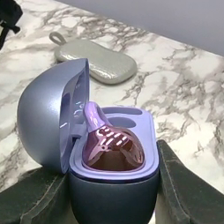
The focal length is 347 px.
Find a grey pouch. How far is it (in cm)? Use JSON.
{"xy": [96, 61], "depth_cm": 62.4}
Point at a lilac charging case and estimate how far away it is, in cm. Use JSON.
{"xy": [114, 211], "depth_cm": 9.6}
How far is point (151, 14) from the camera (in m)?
0.81
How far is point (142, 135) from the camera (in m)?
0.12
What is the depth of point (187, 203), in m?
0.08
